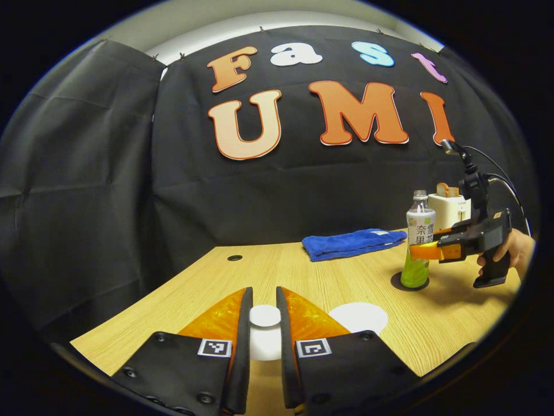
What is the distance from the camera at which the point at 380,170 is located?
0.625 m

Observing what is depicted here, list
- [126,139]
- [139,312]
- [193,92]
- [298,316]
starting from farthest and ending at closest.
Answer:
[193,92] > [126,139] > [139,312] > [298,316]

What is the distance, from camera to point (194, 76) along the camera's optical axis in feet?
2.096

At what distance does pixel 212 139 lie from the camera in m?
0.704

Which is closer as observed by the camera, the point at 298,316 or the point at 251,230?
the point at 298,316

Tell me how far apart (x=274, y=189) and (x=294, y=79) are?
0.553 metres

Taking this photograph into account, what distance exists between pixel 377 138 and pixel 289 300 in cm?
71.1

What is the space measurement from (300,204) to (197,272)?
0.480 meters

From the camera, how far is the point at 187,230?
31.34 inches

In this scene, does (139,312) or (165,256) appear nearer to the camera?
(139,312)

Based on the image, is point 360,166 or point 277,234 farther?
point 277,234

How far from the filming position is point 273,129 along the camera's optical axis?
2.178 feet

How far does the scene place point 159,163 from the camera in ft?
2.322

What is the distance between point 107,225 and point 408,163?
3.867ft

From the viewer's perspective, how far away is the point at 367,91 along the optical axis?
538 millimetres

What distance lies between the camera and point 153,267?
0.637 metres

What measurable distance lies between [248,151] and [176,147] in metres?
0.341

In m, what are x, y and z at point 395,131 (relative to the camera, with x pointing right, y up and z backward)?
(0.478, 0.344, -0.567)

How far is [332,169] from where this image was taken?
2.155ft

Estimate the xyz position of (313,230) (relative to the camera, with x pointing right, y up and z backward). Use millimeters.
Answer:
(147, -102, -734)

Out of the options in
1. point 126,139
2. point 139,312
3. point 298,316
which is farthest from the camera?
point 126,139

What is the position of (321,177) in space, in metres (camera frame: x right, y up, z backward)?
(0.167, 0.129, -0.673)

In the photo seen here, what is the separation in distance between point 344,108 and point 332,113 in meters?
0.057
